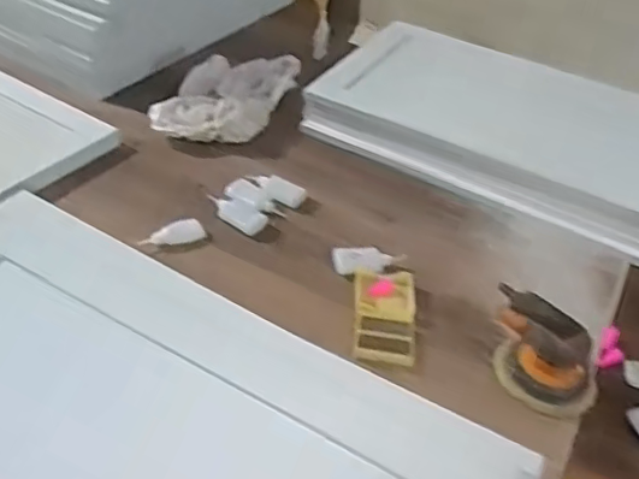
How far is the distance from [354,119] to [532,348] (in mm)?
532

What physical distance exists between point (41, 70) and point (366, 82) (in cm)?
63.6

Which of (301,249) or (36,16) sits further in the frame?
(36,16)

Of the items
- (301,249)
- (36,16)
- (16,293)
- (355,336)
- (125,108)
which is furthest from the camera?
(125,108)

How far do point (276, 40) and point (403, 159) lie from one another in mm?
697

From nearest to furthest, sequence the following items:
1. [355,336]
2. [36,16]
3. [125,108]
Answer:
1. [355,336]
2. [36,16]
3. [125,108]

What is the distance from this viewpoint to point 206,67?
124.6cm

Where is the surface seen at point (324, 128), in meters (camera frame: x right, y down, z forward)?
(0.008, -0.194, 1.187)

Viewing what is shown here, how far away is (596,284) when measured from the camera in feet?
3.16

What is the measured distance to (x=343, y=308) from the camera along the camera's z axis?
2.980 ft

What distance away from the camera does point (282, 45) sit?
5.655ft

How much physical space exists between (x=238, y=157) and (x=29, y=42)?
1.642 ft

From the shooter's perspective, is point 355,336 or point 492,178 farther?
point 492,178

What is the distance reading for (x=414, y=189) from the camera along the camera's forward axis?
43.05 inches

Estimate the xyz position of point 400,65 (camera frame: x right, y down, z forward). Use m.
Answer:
(0.155, -0.334, 1.315)

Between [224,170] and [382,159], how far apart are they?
265 millimetres

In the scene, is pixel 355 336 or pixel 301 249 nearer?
pixel 355 336

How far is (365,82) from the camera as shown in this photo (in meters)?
1.27

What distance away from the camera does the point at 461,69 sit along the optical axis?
1324mm

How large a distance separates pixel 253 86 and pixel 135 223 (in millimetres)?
341

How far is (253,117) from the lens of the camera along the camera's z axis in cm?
116.7

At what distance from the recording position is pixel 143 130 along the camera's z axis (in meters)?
1.40

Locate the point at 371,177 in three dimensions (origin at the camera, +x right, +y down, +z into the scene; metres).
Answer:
(0.084, -0.101, 1.109)
